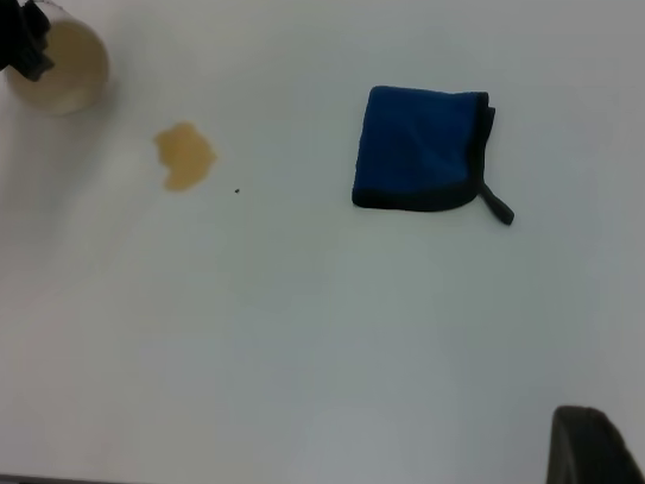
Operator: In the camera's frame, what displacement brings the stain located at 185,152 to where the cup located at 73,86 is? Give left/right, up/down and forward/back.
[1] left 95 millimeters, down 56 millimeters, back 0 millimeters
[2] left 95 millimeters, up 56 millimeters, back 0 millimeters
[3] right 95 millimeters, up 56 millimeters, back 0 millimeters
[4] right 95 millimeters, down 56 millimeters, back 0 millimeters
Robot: [2]
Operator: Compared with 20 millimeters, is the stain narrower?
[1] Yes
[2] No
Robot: [2]
